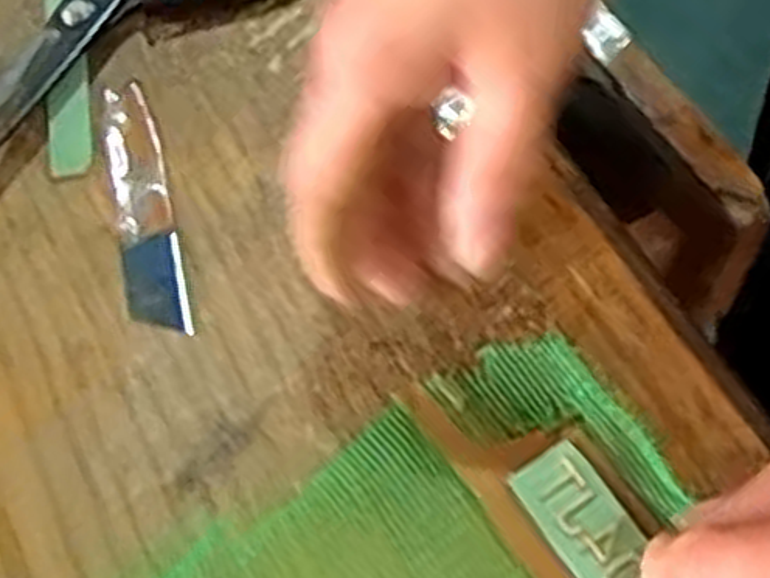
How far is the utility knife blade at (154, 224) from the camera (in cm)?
36.0
